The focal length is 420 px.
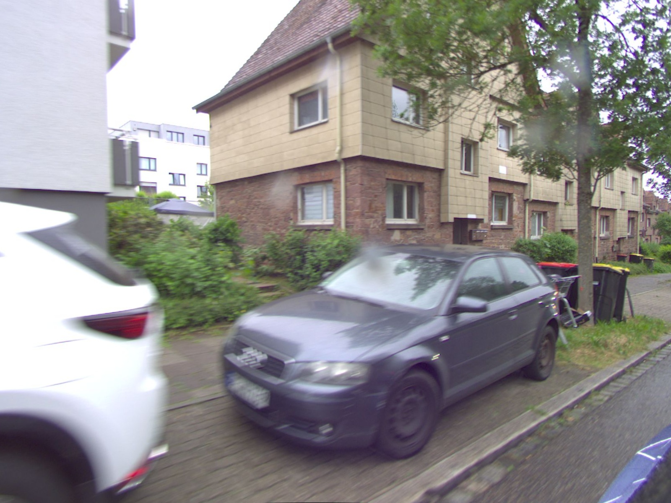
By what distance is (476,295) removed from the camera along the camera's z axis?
4244 millimetres

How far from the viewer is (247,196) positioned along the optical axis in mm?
14548

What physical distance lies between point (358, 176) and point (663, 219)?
5119cm

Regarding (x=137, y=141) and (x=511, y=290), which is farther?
(x=137, y=141)

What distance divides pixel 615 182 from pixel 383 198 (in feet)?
69.6

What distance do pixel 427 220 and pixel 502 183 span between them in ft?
16.0

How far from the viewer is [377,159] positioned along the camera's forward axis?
1102cm

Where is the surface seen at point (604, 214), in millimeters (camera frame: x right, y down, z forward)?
(15925, -2115, 25408)

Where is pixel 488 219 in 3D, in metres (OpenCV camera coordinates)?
(5.25, -1.05, 14.59)

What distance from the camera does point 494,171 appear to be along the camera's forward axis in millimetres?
15058

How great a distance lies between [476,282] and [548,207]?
16.8 m

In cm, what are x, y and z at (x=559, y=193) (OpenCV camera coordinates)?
(1012, -254, 1936)

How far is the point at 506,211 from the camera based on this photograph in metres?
17.2

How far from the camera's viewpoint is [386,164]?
1128 centimetres

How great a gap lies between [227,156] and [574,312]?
39.6ft

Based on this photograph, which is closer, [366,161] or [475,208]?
[366,161]

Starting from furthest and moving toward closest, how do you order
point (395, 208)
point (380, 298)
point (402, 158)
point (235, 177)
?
point (235, 177)
point (395, 208)
point (402, 158)
point (380, 298)

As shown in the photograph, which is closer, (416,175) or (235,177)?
(416,175)

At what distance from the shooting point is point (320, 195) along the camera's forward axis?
12.2 metres

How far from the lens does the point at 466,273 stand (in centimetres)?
369

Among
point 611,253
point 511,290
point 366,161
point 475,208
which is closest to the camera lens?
point 511,290

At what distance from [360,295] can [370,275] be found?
0.28 meters

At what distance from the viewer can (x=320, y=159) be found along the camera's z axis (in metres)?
11.5
